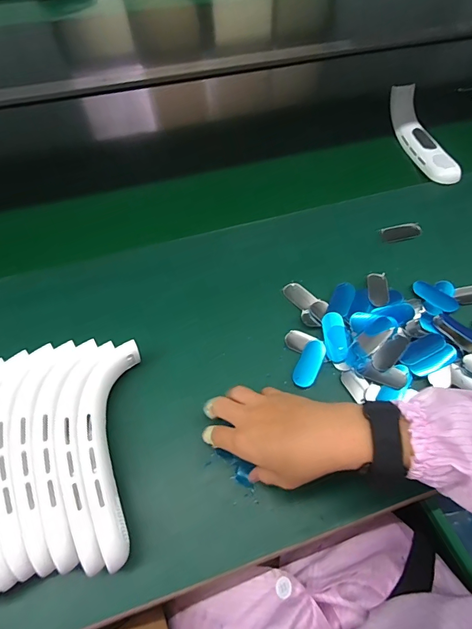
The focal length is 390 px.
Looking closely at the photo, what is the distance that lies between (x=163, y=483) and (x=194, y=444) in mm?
45

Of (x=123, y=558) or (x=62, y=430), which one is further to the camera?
(x=62, y=430)

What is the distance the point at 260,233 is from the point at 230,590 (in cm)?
42.0

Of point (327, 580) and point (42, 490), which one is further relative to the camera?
point (327, 580)

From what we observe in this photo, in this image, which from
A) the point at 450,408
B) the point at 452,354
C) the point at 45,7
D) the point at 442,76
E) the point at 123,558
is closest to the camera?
the point at 450,408

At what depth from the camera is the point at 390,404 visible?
0.991 ft

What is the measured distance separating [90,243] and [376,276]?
505mm

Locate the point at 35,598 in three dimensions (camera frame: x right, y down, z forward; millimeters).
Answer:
(-170, 242, 356)

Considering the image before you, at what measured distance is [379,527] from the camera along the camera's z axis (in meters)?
0.448

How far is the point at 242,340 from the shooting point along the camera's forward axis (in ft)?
1.551

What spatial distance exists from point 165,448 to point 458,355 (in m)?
0.344

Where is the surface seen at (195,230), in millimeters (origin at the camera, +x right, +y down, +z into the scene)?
(-78, -169, 788)

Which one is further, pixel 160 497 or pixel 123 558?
pixel 160 497

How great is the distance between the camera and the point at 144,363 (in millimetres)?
455

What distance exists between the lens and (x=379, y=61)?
5.565 feet

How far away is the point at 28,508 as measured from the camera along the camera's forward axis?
1.122 ft

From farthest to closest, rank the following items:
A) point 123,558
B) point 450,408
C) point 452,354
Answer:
1. point 452,354
2. point 123,558
3. point 450,408

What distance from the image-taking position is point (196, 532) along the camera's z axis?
1.231ft

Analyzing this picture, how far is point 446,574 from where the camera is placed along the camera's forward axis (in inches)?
17.43

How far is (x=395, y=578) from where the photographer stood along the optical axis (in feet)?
1.273

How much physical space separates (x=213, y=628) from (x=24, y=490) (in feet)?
0.814

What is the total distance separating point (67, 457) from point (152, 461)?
8.1 centimetres

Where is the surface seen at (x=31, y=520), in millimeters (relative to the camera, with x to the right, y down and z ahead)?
(-163, 166, 335)
